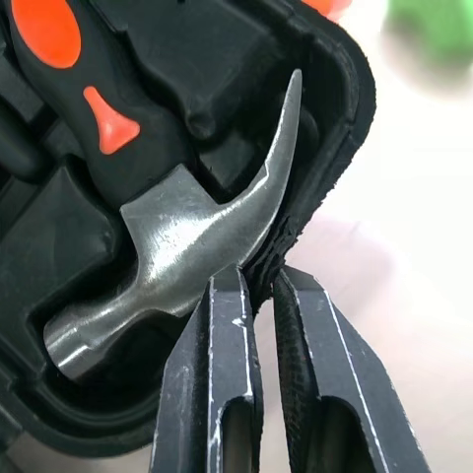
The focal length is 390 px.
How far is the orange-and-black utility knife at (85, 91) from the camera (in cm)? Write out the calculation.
Real span ≈ 2.6 cm
Opposite edges: (56, 110), (130, 63)
Span in pixels = √((130 − 56)² + (110 − 63)²) = 88 px
Distance from the camera = focal length × real span ÷ span in pixels = 390 × 2.6 ÷ 88 = 11.5 cm
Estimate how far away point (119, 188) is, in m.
0.111
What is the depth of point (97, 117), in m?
0.110
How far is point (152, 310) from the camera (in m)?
0.106
